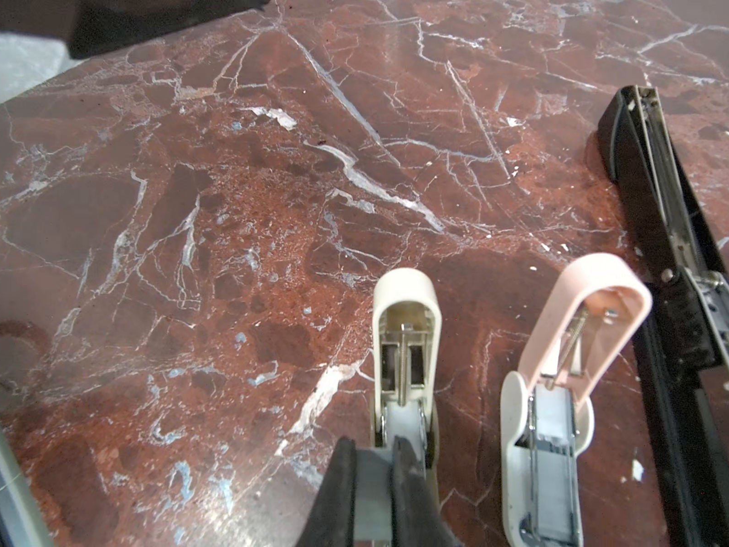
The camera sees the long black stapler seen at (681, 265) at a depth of 14.4 cm.
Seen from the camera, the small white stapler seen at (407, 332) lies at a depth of 10.3 cm.
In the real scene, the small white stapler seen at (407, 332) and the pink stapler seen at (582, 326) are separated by 6.7 cm, point to point.
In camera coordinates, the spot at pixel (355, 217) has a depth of 20.2 cm.
